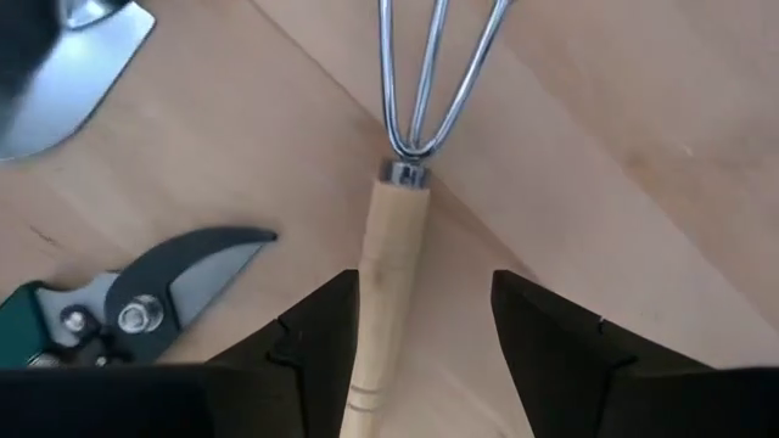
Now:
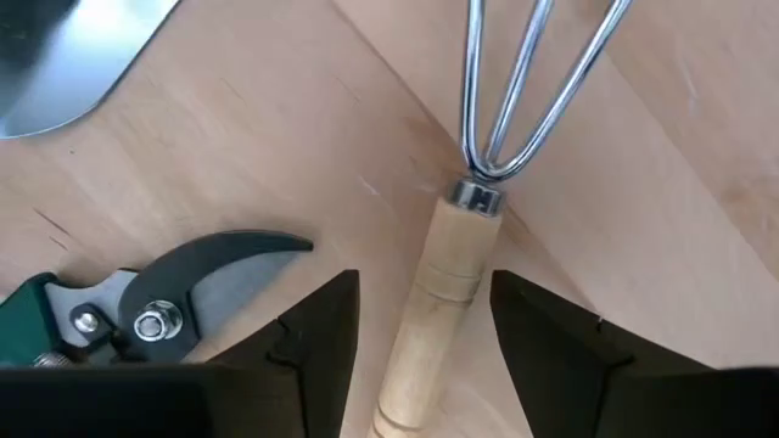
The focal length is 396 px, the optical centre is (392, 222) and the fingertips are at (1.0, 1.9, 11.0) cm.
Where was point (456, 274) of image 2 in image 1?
[395, 243]
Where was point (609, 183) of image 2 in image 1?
[524, 156]
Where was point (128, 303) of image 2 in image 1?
[113, 301]
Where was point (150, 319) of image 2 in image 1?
[132, 311]
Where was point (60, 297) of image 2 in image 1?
[50, 301]
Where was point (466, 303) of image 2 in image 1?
[406, 270]
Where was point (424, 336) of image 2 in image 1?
[373, 304]
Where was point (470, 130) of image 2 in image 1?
[393, 117]
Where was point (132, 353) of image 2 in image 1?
[118, 348]
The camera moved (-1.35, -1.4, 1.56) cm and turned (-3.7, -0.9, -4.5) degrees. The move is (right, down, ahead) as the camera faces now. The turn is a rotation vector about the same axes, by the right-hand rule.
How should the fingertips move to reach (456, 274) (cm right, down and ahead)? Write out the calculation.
In image 1: (395, 243)
Lens distortion: small
With the camera's turn undone = (395, 243) rotated by (3.7, 0.9, 4.5) degrees = (401, 218)
Disparity in y = 218 - 274 = -56 px
Pixels from centre = 218 - 222 = -4 px
Depth = (focal length * move down - pixels from centre * move ahead) / disparity = (396 * (-1.4) - (-4) * 1.56) / (-56) = (-554.4 - (-6.24)) / (-56) = -548.16 / (-56) = 9.8 cm
Right of the camera = (x - centre x) * depth / focal length = (456 - 392) * 9.8 / 396 = 1.6 cm
Down from the camera = (y - centre y) * depth / focal length = (274 - 222) * 9.8 / 396 = 1.3 cm
From the fingertips = (right, down, depth) - fingertips = (1.6, 1.3, 9.8) - (1.0, 1.9, 11.0) = (0.6, -0.6, -1.2) cm
Would closing now pinch that exact spot? yes
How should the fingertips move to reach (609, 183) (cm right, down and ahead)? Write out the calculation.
In image 1: (524, 156)
Lens distortion: small
With the camera's turn undone = (524, 156) rotated by (3.7, 0.9, 4.5) degrees = (538, 140)
Disparity in x = 538 - 609 = -71 px
Pixels from centre = 538 - 392 = 146 px
Depth = (focal length * move right - pixels from centre * move ahead) / disparity = (396 * (-1.35) - 146 * 1.56) / (-71) = (-534.6 - 227.76) / (-71) = -762.36 / (-71) = 10.7 cm
Right of the camera = (x - centre x) * depth / focal length = (609 - 392) * 10.7 / 396 = 5.9 cm
Down from the camera = (y - centre y) * depth / focal length = (183 - 222) * 10.7 / 396 = -1.1 cm
From the fingertips = (right, down, depth) - fingertips = (5.9, -1.1, 10.7) - (1.0, 1.9, 11.0) = (4.9, -3.0, -0.3) cm
Would closing now pinch that exact spot? no
